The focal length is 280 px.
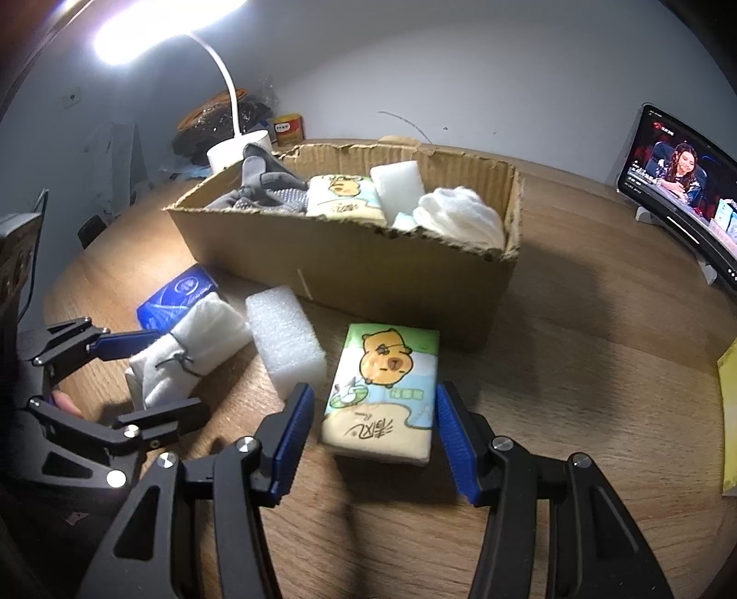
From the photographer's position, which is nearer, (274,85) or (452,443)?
(452,443)

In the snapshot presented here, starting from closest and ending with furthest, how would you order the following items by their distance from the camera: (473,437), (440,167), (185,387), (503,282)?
(473,437)
(503,282)
(185,387)
(440,167)

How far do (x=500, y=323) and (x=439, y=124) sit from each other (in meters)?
0.391

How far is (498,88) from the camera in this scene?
0.959 ft

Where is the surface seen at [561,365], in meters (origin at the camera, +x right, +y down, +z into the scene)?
(0.111, 0.028, 0.137)

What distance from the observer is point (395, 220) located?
16.7cm

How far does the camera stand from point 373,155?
204 millimetres

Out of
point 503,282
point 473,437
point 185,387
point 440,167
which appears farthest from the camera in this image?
point 440,167

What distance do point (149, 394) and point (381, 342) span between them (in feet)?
0.435

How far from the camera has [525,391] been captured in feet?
0.433

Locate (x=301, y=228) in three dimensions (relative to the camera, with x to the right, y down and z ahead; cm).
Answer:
(-3.5, -4.3, 13.2)

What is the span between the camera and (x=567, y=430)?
113 millimetres

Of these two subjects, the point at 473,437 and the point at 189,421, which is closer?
the point at 473,437

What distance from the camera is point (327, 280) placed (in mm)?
159

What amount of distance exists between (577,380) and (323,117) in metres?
0.567

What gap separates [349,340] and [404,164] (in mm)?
129

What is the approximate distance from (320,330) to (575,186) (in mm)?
395

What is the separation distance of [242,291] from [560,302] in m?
0.236

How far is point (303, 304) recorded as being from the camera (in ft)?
0.616

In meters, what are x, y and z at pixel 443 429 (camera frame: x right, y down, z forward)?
(0.028, 0.044, 0.104)

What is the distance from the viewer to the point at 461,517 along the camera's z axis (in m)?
0.098

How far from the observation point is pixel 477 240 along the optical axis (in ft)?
0.419
